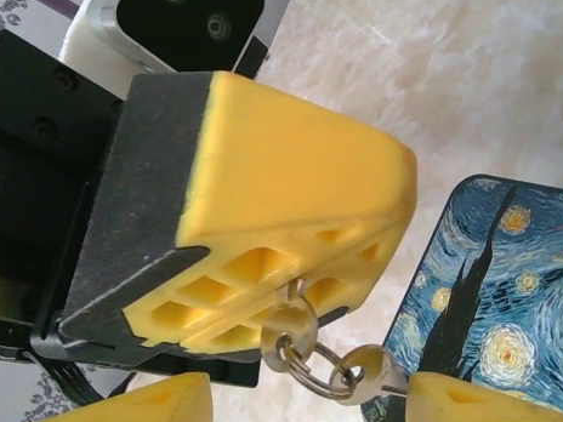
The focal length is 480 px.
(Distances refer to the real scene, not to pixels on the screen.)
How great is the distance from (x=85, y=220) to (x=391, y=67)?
380 millimetres

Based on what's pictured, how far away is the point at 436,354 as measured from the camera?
201 mm

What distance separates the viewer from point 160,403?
0.256 feet

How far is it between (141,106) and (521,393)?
0.159m

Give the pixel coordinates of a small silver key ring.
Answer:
(286, 330)

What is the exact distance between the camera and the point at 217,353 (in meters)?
0.116

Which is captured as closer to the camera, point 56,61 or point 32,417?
point 56,61

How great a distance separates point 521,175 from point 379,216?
245mm

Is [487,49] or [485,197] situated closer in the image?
[485,197]

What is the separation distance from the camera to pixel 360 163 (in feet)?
0.264

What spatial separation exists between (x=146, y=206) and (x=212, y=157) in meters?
0.016

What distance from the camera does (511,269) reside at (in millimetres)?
186

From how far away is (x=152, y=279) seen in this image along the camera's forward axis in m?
0.080

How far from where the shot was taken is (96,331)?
3.65 inches

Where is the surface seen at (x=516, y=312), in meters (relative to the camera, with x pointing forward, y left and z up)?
(0.178, -0.090, -0.039)

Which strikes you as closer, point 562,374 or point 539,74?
point 562,374

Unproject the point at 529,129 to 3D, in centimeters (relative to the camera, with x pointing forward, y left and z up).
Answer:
(29.1, -15.6, 5.2)

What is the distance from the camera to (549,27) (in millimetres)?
306
